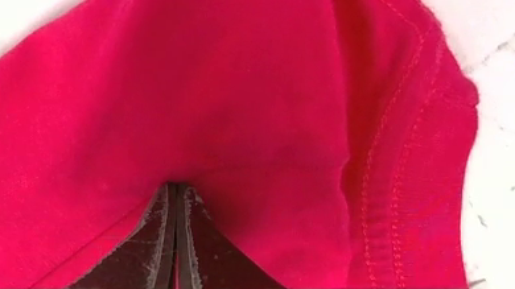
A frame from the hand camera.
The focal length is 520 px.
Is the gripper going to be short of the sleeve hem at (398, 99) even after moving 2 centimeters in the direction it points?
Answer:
No
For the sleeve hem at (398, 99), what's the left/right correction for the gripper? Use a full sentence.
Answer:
In the left-right direction, the sleeve hem at (398, 99) is displaced from the claw by 5.7 centimeters right.
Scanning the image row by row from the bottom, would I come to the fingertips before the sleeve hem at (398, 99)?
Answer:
Yes.
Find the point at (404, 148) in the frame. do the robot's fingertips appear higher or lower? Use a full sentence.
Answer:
The robot's fingertips are lower in the frame.
